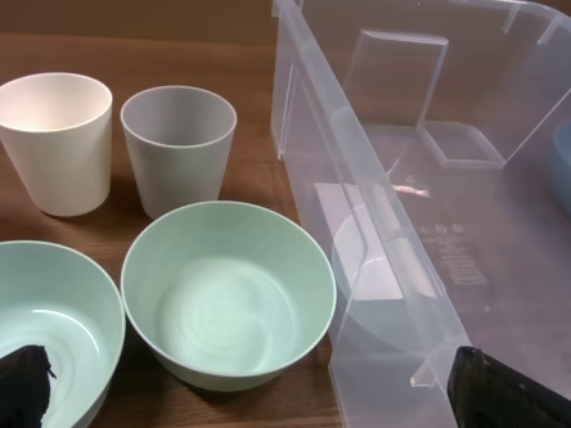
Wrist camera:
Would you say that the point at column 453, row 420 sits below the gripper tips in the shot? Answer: yes
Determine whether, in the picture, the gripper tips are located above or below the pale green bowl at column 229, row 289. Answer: below
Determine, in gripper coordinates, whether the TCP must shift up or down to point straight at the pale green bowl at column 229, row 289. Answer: down
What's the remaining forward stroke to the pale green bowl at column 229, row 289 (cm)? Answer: 16.0
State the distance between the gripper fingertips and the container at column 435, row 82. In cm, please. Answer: 42.5
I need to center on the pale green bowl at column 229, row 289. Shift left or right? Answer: left
